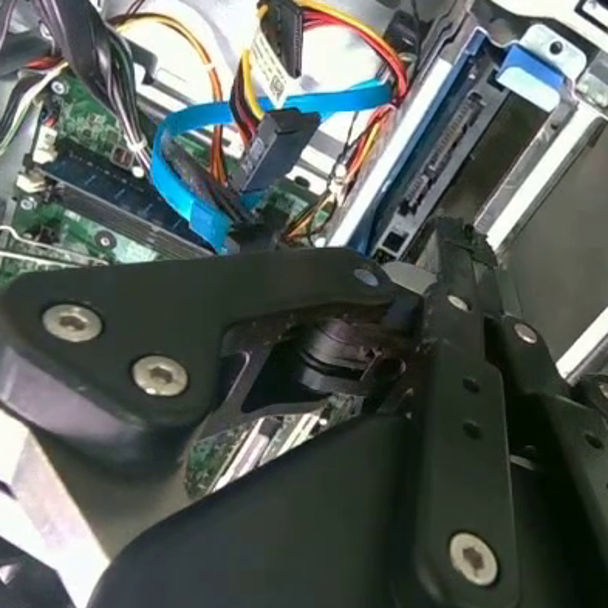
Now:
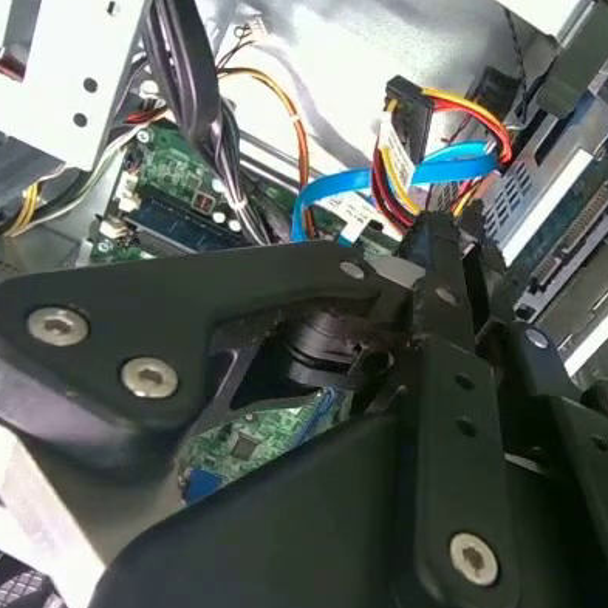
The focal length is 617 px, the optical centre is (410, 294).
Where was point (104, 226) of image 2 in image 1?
[21, 180]
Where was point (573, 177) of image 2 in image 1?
[435, 88]
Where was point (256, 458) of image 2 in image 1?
hidden
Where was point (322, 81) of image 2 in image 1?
[240, 31]
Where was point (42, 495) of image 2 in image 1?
on the gripper
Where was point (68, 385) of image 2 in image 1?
on the gripper
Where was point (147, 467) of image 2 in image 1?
on the gripper
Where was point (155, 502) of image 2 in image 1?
on the gripper
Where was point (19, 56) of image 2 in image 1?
out of view
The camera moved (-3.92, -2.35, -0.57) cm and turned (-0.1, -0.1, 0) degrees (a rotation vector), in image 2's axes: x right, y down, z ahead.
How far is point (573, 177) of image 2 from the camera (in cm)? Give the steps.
Same point in image 1: (435, 88)
Lens distortion: small
Without the rotation = (435, 88) rotated by (0.1, 0.1, 0) degrees = (436, 87)
Parallax in x = 436 − 573 = -137 px
Pixels from centre = 436 − 410 = 26 px
Depth = (focal length × move right − pixels from centre × move ahead) ÷ parallax = (617 × (-3.92) − 26 × (-0.57)) ÷ (-137) = (-2418.64 − (-14.82)) ÷ (-137) = -2403.82 ÷ (-137) = 17.5 cm
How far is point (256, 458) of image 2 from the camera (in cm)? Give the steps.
Same point in image 1: hidden, so can't triangulate
Depth ≈ 42.5 cm
